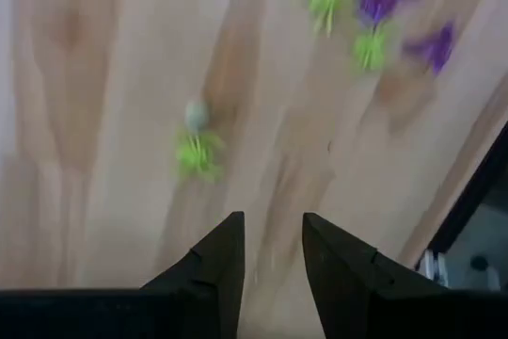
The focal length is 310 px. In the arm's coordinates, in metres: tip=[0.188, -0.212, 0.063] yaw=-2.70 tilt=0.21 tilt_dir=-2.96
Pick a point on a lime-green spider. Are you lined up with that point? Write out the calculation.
Lime-green spider: at (195, 151)
Where the gripper would land: (241, 159)
Error right in the picture ≈ -0.025 m
Error up in the picture ≈ 0.006 m
Picture right, in the arm's axes = (cos(yaw), sin(yaw)) = (cos(-2.70), sin(-2.70)) = (-0.904, -0.427)
Picture up, in the arm's axes = (-sin(yaw), cos(yaw)) = (0.427, -0.904)
Move = error right · picture right + error up · picture up = -0.025 · (-0.904, -0.427) + 0.006 · (0.427, -0.904) = (0.025, 0.005) m
New position = tip + move = (0.188, -0.212) + (0.025, 0.005) = (0.213, -0.207) m
Length of the move = √(0.025² + 0.005²) = 0.025 m
Lined up (within 0.02 m)? 0.025 ≥ 0.02, so no
